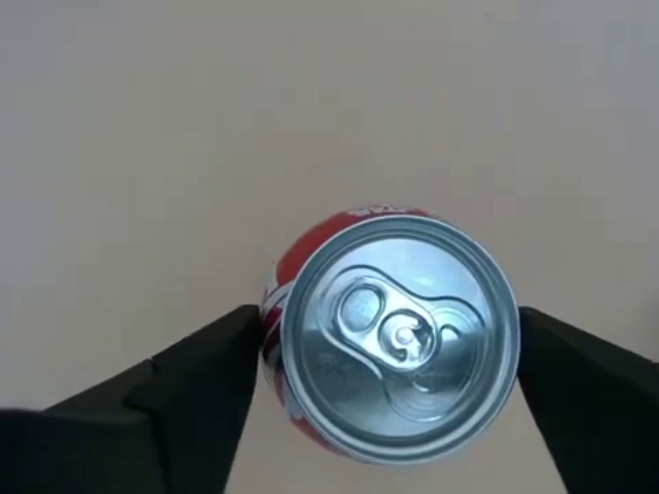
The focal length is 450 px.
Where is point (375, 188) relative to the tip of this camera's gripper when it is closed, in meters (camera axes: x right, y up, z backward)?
(0.009, 0.048, -0.115)

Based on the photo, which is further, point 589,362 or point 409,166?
point 409,166

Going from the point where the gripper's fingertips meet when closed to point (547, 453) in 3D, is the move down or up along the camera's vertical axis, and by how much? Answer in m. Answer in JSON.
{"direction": "down", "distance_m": 0.086}

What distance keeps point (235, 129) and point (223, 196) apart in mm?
34

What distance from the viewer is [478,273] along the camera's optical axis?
0.307 ft

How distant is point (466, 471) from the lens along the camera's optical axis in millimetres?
214

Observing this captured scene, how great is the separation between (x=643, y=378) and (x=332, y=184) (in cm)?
17.0

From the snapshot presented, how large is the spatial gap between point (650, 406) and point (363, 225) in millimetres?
57

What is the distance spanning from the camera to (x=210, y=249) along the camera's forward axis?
215 millimetres

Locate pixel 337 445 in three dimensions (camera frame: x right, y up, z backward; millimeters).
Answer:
(2, -39, -88)

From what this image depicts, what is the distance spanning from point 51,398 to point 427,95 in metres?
0.233

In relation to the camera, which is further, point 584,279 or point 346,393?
point 584,279

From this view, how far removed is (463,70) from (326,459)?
0.210 meters

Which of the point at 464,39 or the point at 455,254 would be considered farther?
the point at 464,39

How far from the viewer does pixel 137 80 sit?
0.723 feet

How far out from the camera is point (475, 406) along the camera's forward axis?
0.090m

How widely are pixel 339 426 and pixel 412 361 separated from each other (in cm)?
2.0

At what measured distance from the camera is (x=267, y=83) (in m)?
0.225

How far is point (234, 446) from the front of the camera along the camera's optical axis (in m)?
0.088

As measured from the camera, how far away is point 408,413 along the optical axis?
0.090m

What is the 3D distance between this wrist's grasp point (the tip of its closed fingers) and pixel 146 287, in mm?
142

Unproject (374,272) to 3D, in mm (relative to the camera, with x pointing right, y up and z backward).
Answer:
(9, -5, -92)

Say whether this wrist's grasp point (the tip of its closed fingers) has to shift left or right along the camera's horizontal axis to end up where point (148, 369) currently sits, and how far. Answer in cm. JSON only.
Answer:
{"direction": "left", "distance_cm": 4.3}

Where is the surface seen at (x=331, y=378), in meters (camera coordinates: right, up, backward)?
(0.000, -0.027, -0.090)

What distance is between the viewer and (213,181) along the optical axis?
218 mm
